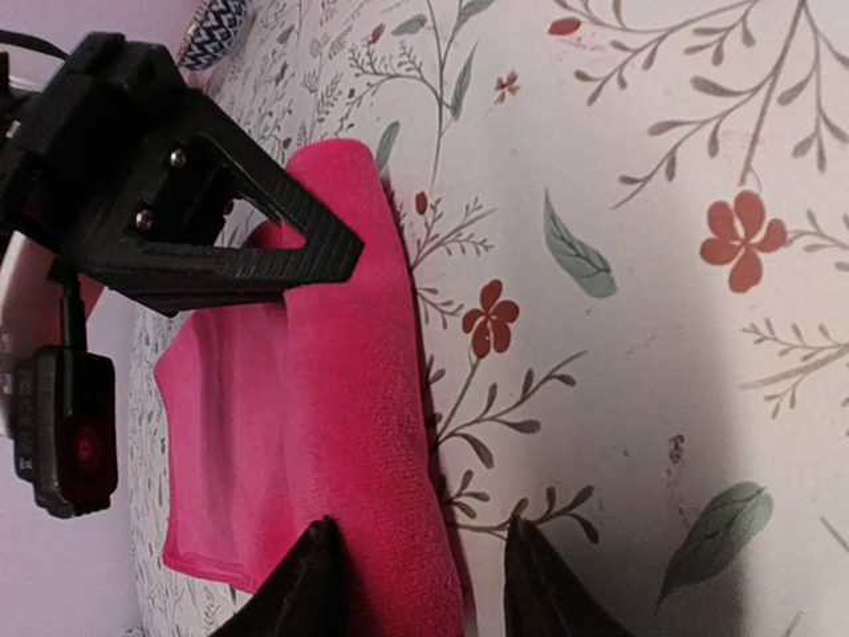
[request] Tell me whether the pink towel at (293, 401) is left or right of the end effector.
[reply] left
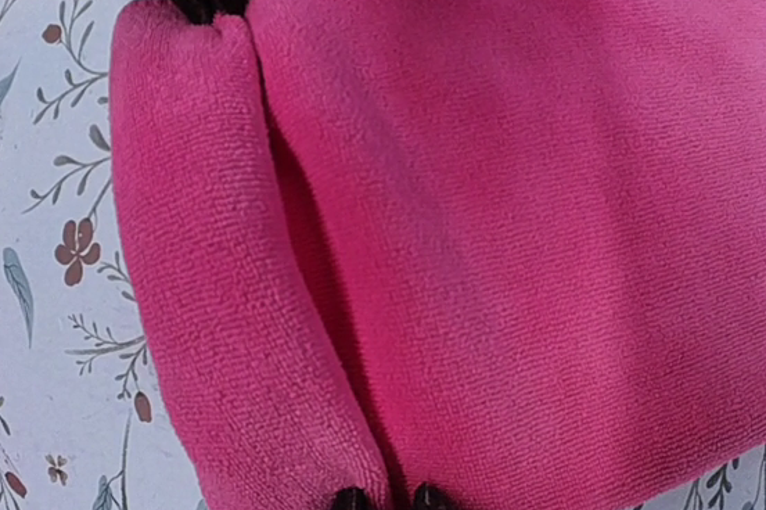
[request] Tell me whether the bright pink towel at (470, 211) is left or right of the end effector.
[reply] right
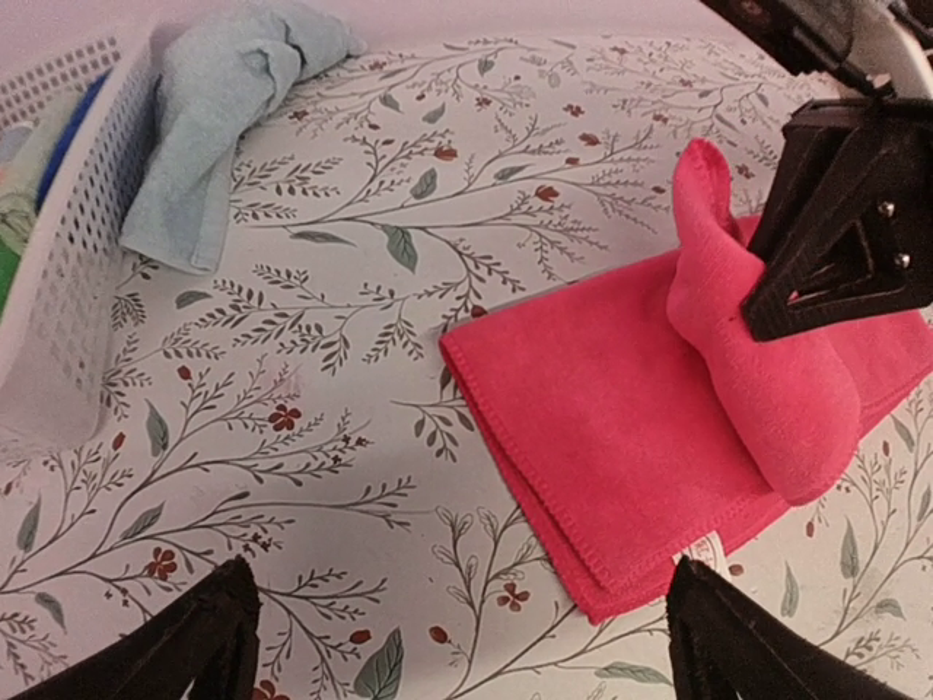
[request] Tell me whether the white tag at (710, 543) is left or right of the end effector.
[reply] right
